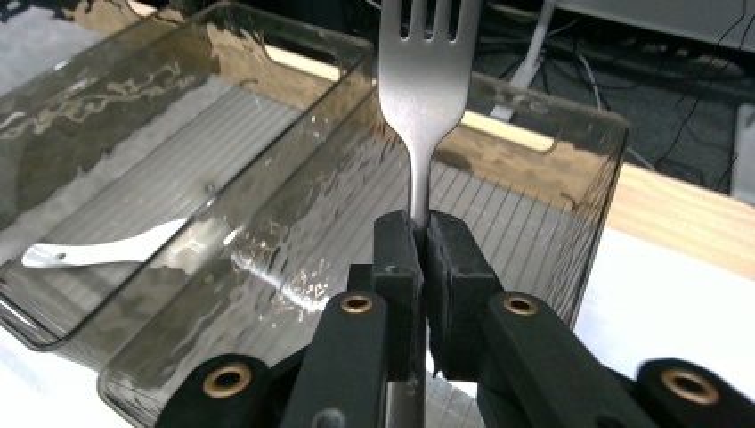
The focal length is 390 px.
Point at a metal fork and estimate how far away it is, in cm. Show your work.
Pixel: (422, 65)
Endpoints: (381, 108), (459, 119)
Size in pixels = sqrt((459 - 381)**2 + (119 - 108)**2) = 79 px
True size ~ 1.7 cm
Distance = focal length * true size / size in pixels = 390 * 1.7 / 79 = 8.4 cm
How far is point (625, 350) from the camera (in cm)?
21.7
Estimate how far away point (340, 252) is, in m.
0.260
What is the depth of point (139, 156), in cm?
31.8
